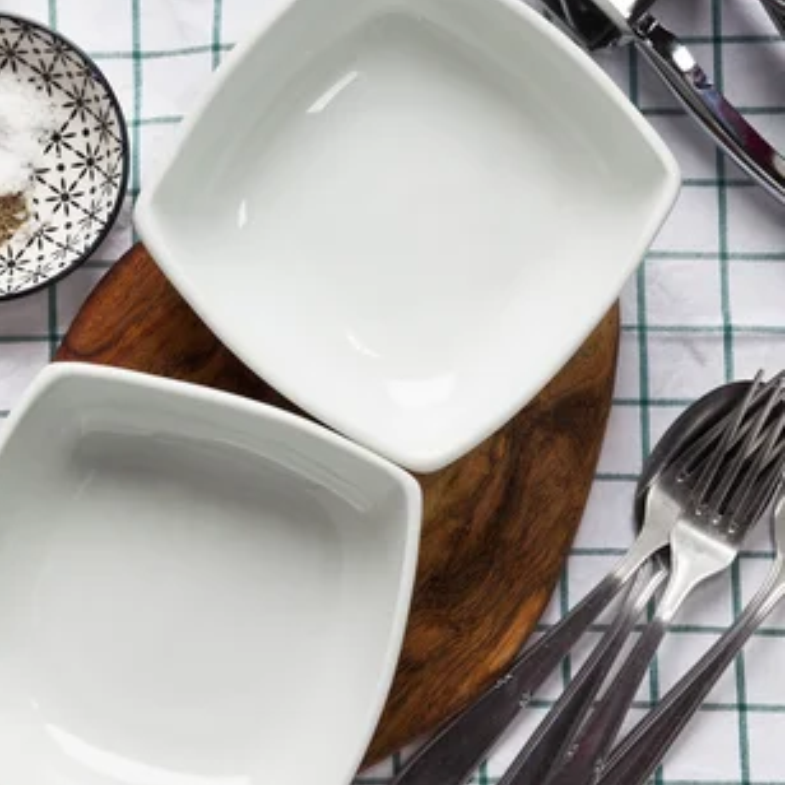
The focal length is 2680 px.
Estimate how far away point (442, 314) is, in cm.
83.3
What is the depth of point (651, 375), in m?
0.861
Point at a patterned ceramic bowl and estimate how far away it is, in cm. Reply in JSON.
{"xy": [54, 184], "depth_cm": 84.8}
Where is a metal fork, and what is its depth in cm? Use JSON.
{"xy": [600, 661], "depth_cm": 84.4}
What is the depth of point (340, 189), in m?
0.837
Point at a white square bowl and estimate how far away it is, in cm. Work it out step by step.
Position in the image: (406, 200)
Edges: (228, 342), (584, 57)
Span in pixels = √((584 − 228)² + (342 − 57)²) = 456 px
Real span ≈ 14.2 cm
Depth = focal length × real span ÷ span in pixels = 2680 × 14.2 ÷ 456 = 83.5 cm
